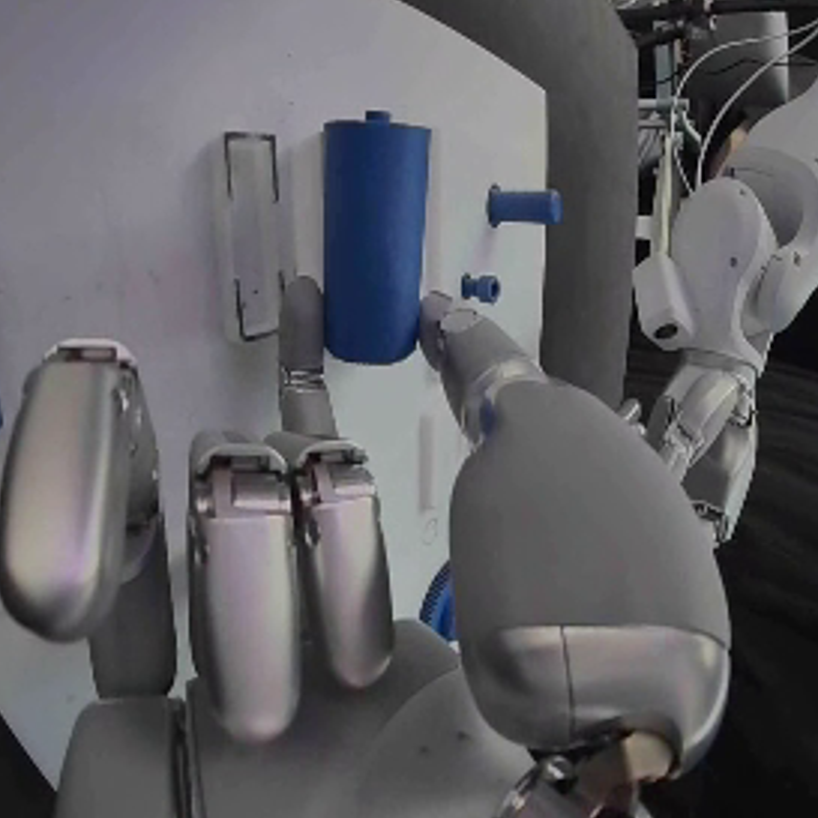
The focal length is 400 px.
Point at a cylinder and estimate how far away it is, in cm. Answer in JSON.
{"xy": [373, 220], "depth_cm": 11.9}
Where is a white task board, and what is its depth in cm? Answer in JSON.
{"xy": [79, 76], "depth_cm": 8.5}
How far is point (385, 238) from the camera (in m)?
0.121
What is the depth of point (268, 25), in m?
0.124
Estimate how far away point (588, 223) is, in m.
0.394
